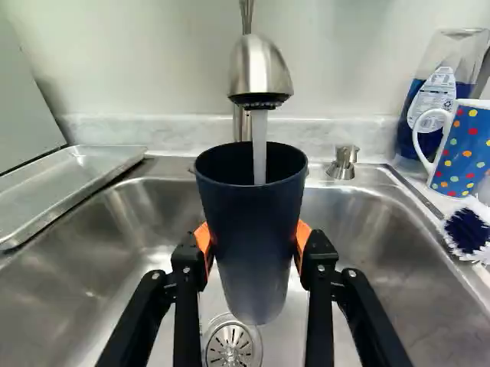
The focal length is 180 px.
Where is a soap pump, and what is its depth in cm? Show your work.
Position in the image: (343, 164)
Opposite edges: (339, 178), (344, 145)
Span in pixels = √((344 − 339)² + (178 − 145)²) = 33 px
Actual span ≈ 6.5 cm
Distance from the camera = focal length × actual span ÷ span in pixels = 180 × 6.5 ÷ 33 = 35.5 cm
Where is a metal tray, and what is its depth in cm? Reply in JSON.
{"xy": [64, 180], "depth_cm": 37.8}
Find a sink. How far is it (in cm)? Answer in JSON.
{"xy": [367, 228], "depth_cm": 32.9}
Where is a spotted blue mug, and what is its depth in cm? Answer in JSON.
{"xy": [459, 149], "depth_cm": 26.8}
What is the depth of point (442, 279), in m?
0.204
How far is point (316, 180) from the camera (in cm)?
36.4
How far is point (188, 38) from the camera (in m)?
0.370
